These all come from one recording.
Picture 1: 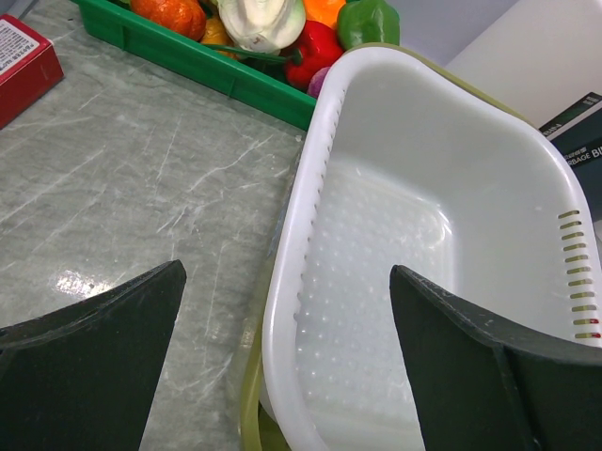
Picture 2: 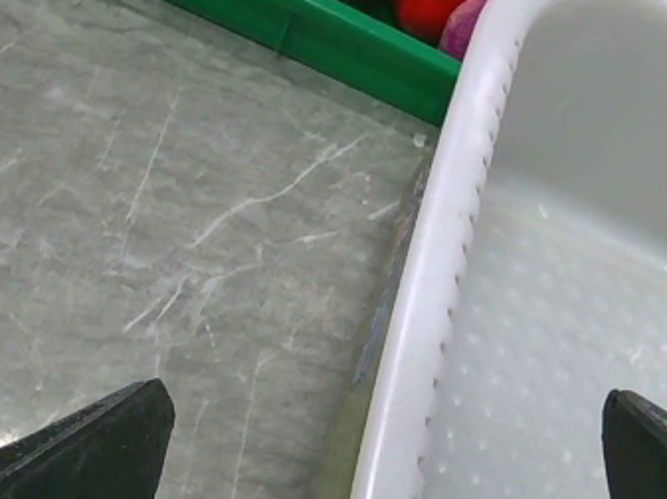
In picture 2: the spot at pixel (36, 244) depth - 15 in
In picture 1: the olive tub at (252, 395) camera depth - 8 in
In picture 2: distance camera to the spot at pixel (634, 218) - 17 in
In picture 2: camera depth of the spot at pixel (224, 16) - 18 in
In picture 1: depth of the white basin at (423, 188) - 18 in
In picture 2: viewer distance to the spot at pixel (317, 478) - 15 in
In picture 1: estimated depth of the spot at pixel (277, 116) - 18 in
